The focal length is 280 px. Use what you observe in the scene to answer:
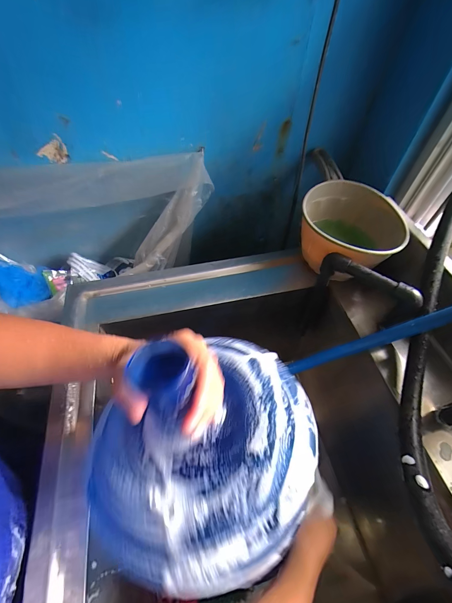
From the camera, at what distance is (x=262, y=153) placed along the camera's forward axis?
1.857ft

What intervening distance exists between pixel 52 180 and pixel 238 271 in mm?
384

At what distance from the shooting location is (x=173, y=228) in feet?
1.835

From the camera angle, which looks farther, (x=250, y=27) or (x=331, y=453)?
(x=331, y=453)

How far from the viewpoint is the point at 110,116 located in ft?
1.512

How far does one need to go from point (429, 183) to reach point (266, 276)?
352 millimetres

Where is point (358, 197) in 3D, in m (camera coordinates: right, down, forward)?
(0.253, -0.199, 0.526)

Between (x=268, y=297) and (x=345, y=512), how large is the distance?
19.59 inches

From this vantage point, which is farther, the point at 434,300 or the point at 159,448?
the point at 434,300

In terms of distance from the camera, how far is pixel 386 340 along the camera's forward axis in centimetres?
41.4

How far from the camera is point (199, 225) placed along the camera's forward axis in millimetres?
685

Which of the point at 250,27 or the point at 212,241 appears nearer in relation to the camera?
the point at 250,27

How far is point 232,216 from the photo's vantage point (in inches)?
26.28

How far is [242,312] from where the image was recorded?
20.96 inches

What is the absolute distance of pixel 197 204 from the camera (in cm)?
54.7

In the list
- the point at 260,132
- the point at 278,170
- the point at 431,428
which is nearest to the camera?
the point at 431,428

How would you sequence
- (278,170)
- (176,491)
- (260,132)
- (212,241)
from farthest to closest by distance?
(212,241) > (278,170) > (260,132) > (176,491)

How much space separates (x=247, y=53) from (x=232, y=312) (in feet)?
1.383

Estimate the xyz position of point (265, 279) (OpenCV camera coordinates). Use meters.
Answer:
(0.076, -0.042, 0.527)

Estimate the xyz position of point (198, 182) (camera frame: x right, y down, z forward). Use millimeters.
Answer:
(-52, -224, 521)

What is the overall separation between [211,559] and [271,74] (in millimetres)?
662

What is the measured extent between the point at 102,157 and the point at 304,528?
0.686 metres

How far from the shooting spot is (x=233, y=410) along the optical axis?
0.286 m
